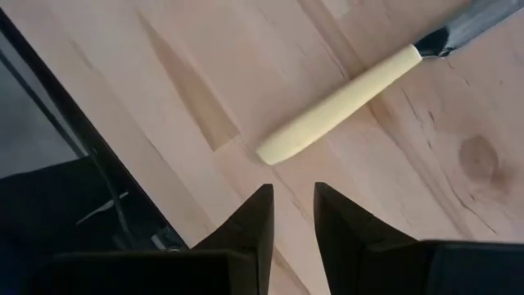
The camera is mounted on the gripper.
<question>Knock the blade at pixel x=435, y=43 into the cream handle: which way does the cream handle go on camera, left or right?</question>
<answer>Left.</answer>
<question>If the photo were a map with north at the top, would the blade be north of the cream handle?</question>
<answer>Yes.</answer>
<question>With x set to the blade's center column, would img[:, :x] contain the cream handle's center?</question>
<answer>Yes.</answer>
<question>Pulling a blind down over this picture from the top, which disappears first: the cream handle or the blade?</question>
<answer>The blade.</answer>
